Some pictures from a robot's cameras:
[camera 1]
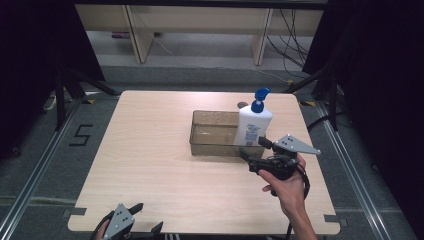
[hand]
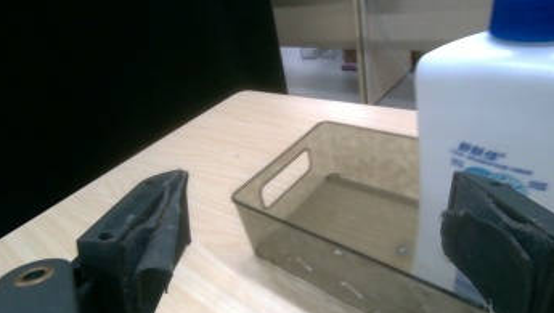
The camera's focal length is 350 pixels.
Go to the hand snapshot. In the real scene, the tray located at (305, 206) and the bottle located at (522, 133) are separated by 0.274 m, point to point.
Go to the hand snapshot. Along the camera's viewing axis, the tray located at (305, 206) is 0.400 m out.
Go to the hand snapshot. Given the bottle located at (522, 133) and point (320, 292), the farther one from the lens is point (320, 292).
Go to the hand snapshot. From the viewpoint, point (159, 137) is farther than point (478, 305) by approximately 1.281 m.
